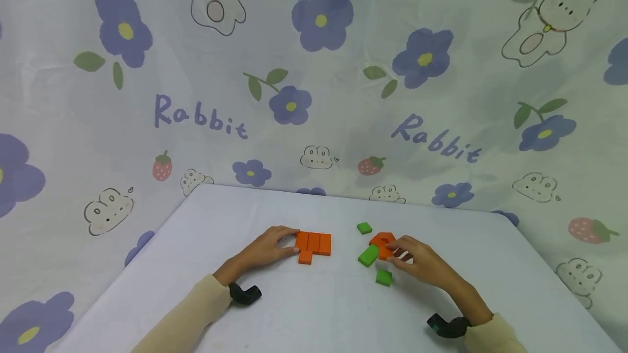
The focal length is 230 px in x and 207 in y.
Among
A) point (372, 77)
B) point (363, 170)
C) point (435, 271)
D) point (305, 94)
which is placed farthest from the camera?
point (363, 170)

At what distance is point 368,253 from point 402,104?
1.313ft

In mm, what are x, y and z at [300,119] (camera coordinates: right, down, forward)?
(-49, -162, 584)

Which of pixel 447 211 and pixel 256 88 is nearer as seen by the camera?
pixel 256 88

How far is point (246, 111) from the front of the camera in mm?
576

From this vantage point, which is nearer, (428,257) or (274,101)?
(428,257)

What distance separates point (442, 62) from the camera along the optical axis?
0.469m

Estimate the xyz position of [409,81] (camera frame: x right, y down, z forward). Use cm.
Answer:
(19.4, -22.8, 49.1)

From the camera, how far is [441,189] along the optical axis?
0.695 meters

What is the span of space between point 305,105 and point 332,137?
115 millimetres

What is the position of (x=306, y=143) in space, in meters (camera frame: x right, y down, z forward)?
(-0.037, -0.100, 0.631)

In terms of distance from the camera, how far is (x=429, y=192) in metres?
0.704

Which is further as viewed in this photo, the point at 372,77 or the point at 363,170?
the point at 363,170

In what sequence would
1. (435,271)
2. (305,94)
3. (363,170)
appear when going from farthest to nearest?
(363,170), (305,94), (435,271)

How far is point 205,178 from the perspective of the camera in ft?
2.394

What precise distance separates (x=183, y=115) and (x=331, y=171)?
1.378ft

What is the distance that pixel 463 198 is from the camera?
706mm

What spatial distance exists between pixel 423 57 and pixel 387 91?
9.3 centimetres

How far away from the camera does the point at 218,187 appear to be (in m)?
0.743

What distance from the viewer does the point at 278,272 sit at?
0.502m

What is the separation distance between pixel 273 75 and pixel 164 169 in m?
0.369

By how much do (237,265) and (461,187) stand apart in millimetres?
648

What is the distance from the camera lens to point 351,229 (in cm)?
61.8
